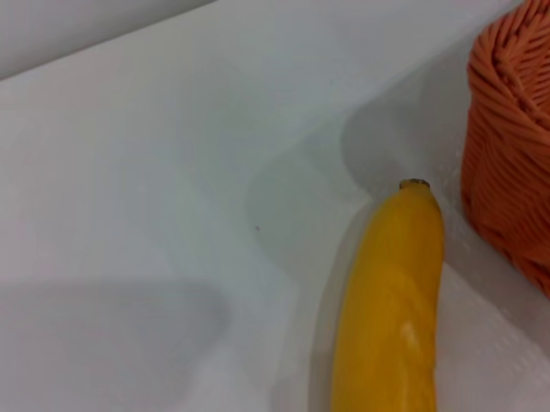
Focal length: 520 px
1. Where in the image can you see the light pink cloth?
I can't see the light pink cloth here.
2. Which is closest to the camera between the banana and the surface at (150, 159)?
The banana
